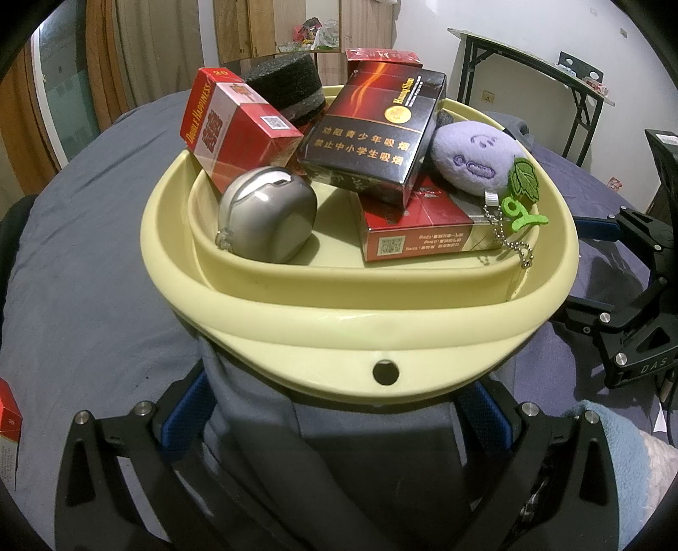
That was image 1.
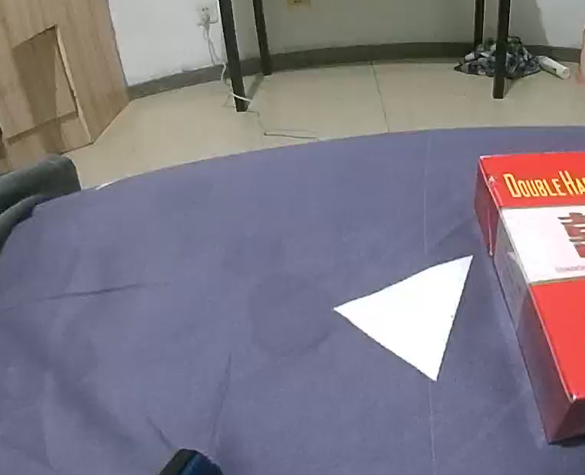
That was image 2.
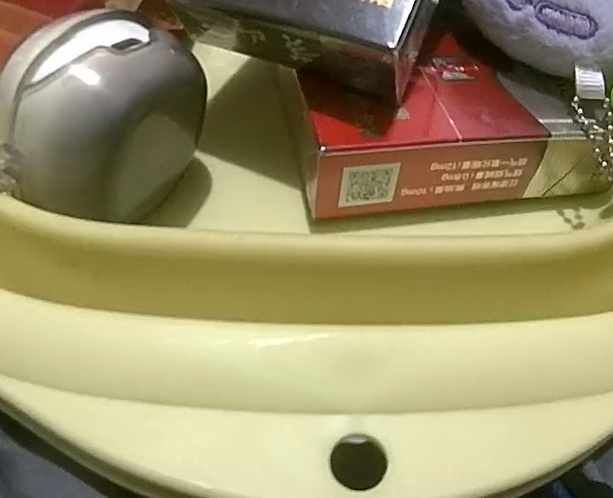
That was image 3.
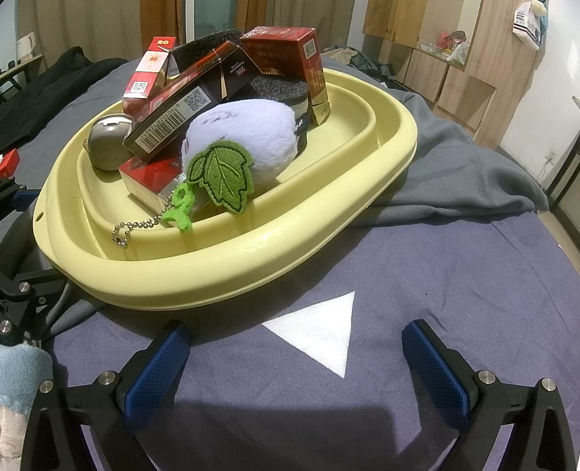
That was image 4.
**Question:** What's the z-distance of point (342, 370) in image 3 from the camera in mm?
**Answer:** I'd say 68 mm.

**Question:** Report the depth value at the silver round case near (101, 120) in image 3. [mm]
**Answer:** 94 mm from the camera.

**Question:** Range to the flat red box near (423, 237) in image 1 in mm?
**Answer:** The flat red box near (423, 237) in image 1 sits about 120 mm away.

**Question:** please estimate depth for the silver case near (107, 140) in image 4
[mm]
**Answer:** It's roughly 156 mm from the lens.

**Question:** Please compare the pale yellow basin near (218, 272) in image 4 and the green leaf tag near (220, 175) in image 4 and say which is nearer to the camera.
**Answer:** the pale yellow basin

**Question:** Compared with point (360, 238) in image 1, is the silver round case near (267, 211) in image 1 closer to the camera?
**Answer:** Yep

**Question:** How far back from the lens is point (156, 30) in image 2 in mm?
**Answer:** It's roughly 1756 mm from the lens.

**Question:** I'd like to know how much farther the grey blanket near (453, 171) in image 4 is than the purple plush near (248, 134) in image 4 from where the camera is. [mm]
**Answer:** About 57 mm further away.

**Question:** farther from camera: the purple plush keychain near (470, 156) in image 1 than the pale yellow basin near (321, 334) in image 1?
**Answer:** Yep

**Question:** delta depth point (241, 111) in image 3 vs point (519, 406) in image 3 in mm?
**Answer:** Point (241, 111) in image 3 is 80 mm farther back.

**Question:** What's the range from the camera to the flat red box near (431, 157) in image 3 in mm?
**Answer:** 121 mm, roughly.

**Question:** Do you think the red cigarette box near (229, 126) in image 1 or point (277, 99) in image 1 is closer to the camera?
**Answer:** Going with the red cigarette box near (229, 126) in image 1.

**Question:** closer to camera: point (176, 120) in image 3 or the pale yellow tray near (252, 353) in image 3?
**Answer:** Should be the pale yellow tray near (252, 353) in image 3.

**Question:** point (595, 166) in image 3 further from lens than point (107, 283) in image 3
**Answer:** Yep

